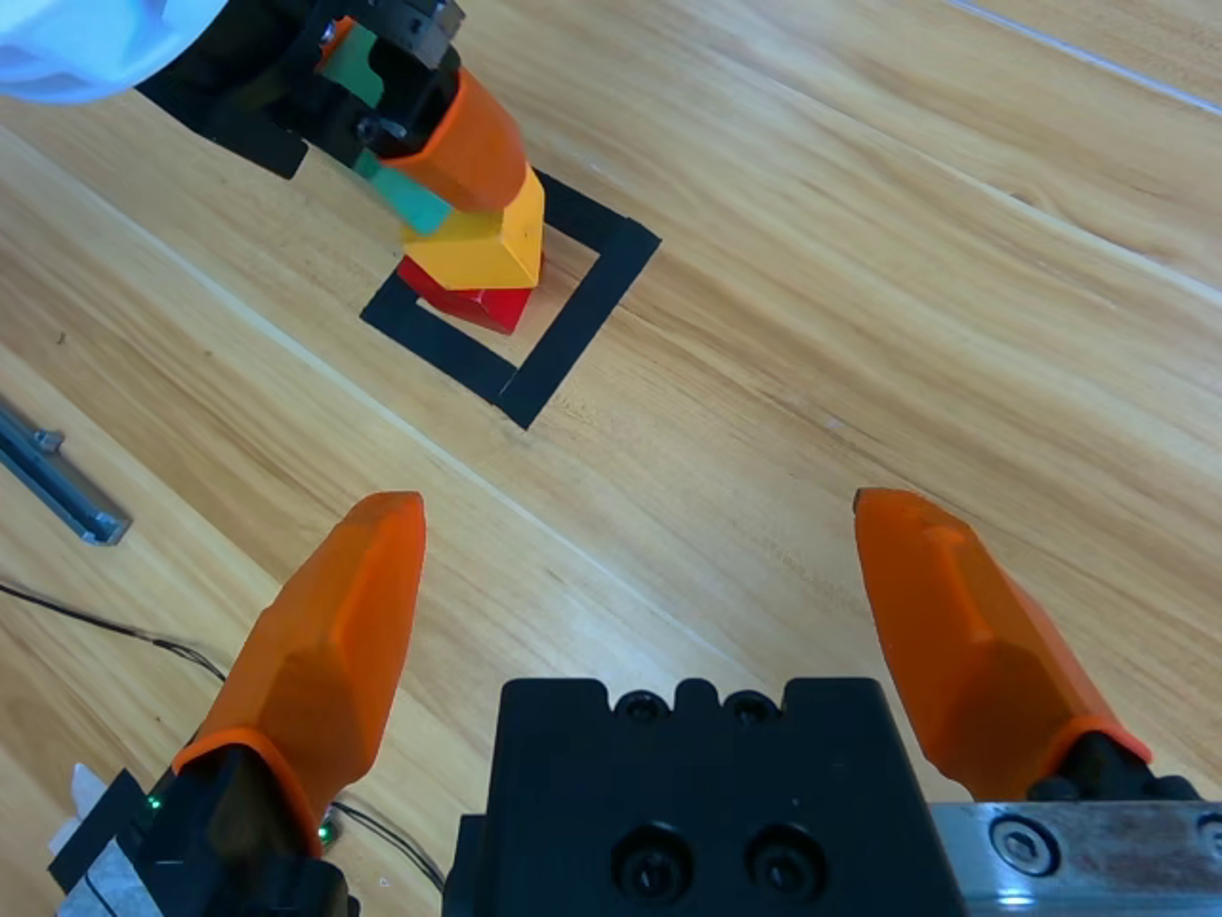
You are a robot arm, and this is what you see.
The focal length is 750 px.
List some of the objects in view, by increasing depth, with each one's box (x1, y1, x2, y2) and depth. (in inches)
- yellow block: [403, 166, 544, 290]; 10.3 in
- red block: [397, 256, 533, 334]; 12.3 in
- black tape square: [361, 172, 661, 430]; 13.0 in

